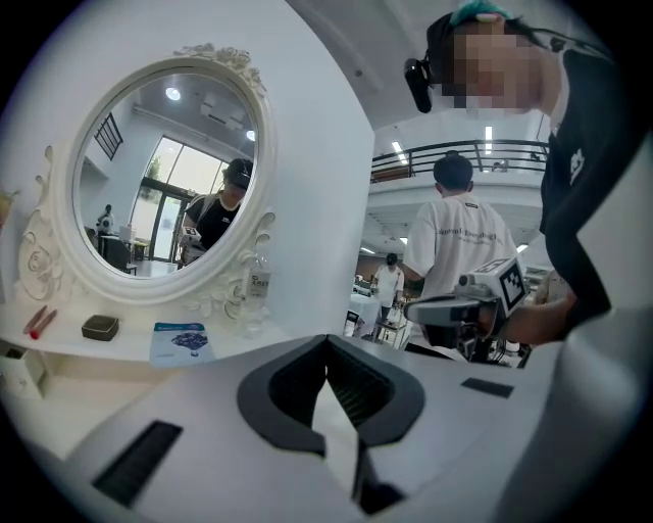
- the surface at (x=238, y=341) depth: 11.8 inches
- larger camera distance the surface at (x=394, y=327) or the surface at (x=225, y=216): the surface at (x=394, y=327)
- the surface at (x=289, y=158) z distance from camera: 18.2 inches
- the surface at (x=449, y=294)/the surface at (x=223, y=141) farther from lens: the surface at (x=223, y=141)
